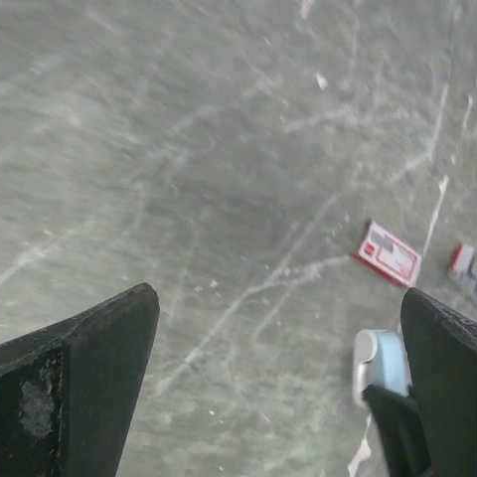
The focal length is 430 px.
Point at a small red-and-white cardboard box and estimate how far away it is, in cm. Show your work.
Location: (390, 253)
Opposite edges: (378, 272), (399, 240)
Span in pixels = sqrt((399 - 378)^2 + (272 - 240)^2) = 38 px
Real span: about 3.9 cm
Distance from the camera = focal length * real span / span in pixels = 430 * 3.9 / 38 = 44.1 cm
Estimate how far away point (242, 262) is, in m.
0.365
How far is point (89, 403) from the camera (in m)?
0.100
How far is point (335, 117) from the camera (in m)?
0.421
